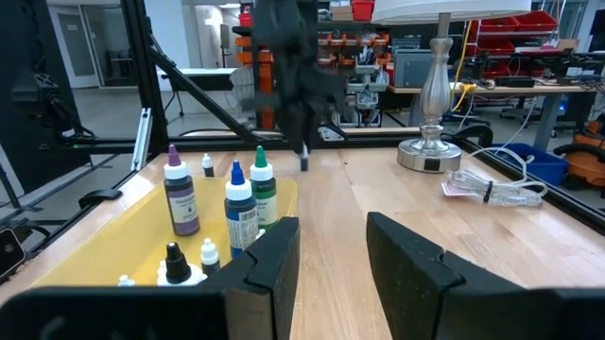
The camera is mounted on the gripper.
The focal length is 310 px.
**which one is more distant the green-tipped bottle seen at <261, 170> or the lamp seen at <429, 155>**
The lamp

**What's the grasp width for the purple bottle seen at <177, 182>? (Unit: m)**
0.031 metres

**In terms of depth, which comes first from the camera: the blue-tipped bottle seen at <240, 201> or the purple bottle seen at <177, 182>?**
The blue-tipped bottle

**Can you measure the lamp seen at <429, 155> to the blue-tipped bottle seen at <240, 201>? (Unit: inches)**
16.4 inches

